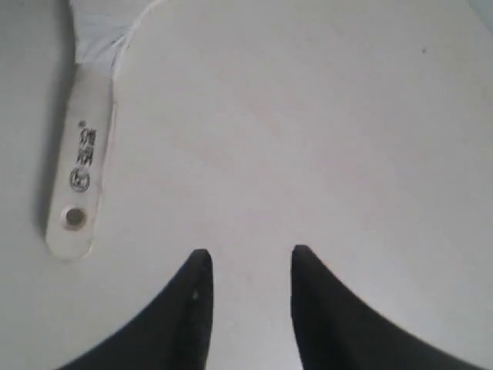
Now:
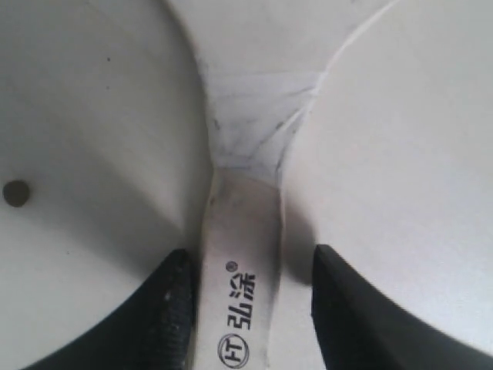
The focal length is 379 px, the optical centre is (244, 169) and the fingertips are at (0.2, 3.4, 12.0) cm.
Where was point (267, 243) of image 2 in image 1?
[104, 112]
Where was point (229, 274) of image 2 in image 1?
[80, 128]
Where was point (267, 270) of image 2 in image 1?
[103, 128]
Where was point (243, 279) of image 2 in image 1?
[89, 132]
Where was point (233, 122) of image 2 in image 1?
[87, 38]
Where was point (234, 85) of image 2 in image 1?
[88, 18]
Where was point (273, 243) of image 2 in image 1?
[107, 112]
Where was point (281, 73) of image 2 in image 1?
[114, 15]
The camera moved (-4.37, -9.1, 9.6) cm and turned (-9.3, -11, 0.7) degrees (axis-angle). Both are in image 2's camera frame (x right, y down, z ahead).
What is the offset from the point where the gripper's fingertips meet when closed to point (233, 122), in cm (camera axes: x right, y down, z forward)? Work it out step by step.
Match in image 1: (87, 38)
Lens distortion: small
Without the rotation = (87, 38) rotated by (9.3, 11, -0.7) degrees = (157, -24)
Disparity in y = -24 - 122 = -146 px
Pixels from centre = -24 - 169 = -193 px
Depth = (focal length * move down - pixels from centre * move ahead) / disparity = (379 * (-9.1) - (-193) * 9.6) / (-146) = (-3448.9 - (-1852.8)) / (-146) = -1596.1 / (-146) = 10.9 cm
Right of the camera = (x - centre x) * depth / focal length = (233 - 244) * 10.9 / 379 = -0.3 cm
Down from the camera = (y - centre y) * depth / focal length = (122 - 169) * 10.9 / 379 = -1.4 cm
Offset = (right, down, depth) - fingertips = (-0.3, -1.4, 10.9) - (0.2, 3.4, 12.0) = (-0.5, -4.8, -1.1) cm
Is that point where the fingertips would close? no
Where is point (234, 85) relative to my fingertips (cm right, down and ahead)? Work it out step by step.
Match in image 1: (88, 18)
Lens distortion: small
Without the rotation = (88, 18) rotated by (9.3, 11, -0.7) degrees = (157, -45)
Disparity in y = -45 - 85 = -130 px
Pixels from centre = -45 - 169 = -214 px
Depth = (focal length * move down - pixels from centre * move ahead) / disparity = (379 * (-9.1) - (-214) * 9.6) / (-130) = (-3448.9 - (-2054.4)) / (-130) = -1394.5 / (-130) = 10.7 cm
Right of the camera = (x - centre x) * depth / focal length = (234 - 244) * 10.7 / 379 = -0.3 cm
Down from the camera = (y - centre y) * depth / focal length = (85 - 169) * 10.7 / 379 = -2.4 cm
Offset = (right, down, depth) - fingertips = (-0.3, -2.4, 10.7) - (0.2, 3.4, 12.0) = (-0.5, -5.8, -1.3) cm
Is that point where the fingertips would close? no
